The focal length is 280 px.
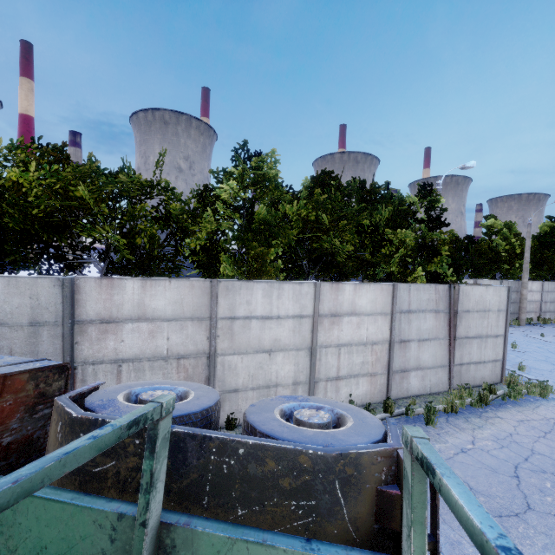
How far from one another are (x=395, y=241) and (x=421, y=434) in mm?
11712

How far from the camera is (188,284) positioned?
6.49m

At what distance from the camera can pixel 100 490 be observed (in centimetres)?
198

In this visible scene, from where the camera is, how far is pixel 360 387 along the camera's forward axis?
330 inches

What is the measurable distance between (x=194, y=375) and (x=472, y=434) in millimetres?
7275

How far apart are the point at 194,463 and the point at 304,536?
0.83 m

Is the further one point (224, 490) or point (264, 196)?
point (264, 196)

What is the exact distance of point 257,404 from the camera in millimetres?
2754

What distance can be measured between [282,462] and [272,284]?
5.43 metres

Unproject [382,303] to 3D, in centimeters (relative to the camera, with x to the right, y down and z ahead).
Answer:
(322, 78, 849)

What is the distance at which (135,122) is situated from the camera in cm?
7638

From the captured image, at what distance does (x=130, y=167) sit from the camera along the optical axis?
792cm

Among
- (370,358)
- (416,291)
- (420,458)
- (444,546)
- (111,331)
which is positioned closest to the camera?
(420,458)

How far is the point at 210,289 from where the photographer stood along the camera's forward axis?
667cm

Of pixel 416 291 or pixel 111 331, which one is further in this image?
pixel 416 291

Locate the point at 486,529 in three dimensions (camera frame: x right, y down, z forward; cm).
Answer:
(58, 70, 78)

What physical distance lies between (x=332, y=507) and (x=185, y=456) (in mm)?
1019

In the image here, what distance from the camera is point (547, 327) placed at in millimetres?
23078

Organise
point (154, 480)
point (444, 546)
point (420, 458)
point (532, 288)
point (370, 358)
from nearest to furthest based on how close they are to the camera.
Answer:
1. point (420, 458)
2. point (154, 480)
3. point (444, 546)
4. point (370, 358)
5. point (532, 288)

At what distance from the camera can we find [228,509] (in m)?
1.82

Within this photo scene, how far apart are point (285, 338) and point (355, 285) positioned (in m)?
2.58

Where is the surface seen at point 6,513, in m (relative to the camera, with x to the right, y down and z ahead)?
(-1.74, 1.52, 1.78)

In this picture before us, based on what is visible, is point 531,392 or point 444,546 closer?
point 444,546
